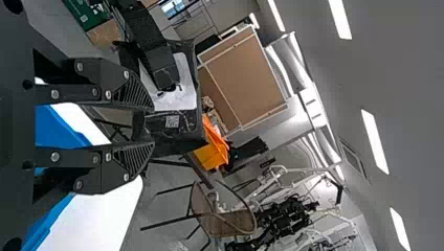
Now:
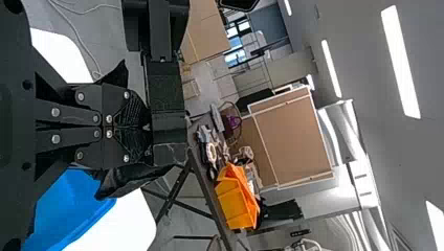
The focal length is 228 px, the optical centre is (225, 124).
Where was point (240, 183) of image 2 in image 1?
[206, 128]
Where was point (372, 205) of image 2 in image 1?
[322, 124]
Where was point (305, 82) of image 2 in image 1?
[248, 21]
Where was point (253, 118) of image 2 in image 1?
[206, 68]
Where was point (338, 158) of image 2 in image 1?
[290, 90]
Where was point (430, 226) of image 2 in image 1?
[365, 129]
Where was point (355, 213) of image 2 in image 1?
[310, 135]
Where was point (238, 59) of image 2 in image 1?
[175, 7]
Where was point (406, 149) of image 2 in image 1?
[344, 69]
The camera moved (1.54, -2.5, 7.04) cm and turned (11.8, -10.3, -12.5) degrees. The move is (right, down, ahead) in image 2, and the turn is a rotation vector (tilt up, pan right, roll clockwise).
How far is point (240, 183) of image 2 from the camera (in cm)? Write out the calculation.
Match in image 1: (206, 128)
Lens distortion: small
With the camera's turn undone = (206, 128) rotated by (-11.8, 10.3, 12.5) degrees = (241, 176)
Shift in y = 176 - 183 = -7 px, too small to triangulate
Depth by eye ~ 129.7 cm
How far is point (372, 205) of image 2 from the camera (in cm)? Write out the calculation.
Match in image 1: (322, 124)
Lens distortion: small
With the camera's turn undone = (322, 124) rotated by (-11.8, 10.3, 12.5) degrees = (371, 203)
Shift in y = 203 - 205 = -2 px, too small to triangulate
Depth by eye ~ 418.9 cm
